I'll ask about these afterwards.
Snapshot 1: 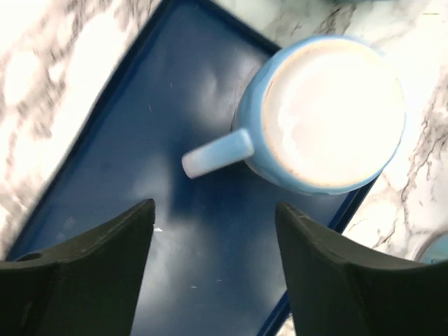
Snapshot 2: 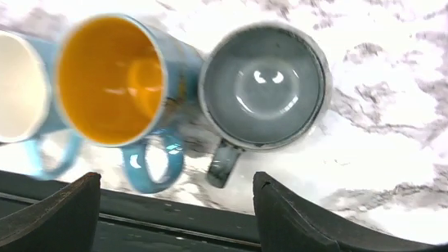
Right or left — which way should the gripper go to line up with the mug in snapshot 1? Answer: Right.
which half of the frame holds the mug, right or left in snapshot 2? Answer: Left.
